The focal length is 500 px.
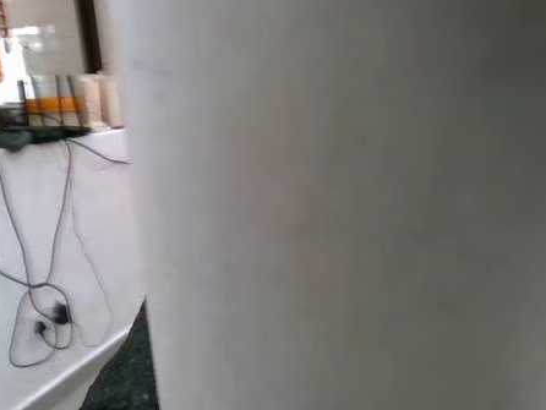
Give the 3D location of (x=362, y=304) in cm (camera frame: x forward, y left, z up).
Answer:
(5.0, -0.9, -1.0)

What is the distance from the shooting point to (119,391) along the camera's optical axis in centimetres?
6.9

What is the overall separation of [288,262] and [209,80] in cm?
2.0

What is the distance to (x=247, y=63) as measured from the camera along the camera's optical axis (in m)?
0.047

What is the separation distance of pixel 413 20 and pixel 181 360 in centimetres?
4.4

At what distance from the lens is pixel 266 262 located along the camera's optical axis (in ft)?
0.166

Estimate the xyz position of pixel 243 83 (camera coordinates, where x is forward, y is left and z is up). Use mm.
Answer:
(47, 3, 11)

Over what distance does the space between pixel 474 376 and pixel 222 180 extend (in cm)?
3.3

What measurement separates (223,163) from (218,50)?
0.035ft

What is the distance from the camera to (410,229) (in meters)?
0.048

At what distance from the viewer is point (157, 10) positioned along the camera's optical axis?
48mm

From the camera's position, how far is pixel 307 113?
0.154 ft

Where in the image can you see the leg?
[375, 234]

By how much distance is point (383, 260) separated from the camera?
0.049m

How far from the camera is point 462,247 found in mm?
48
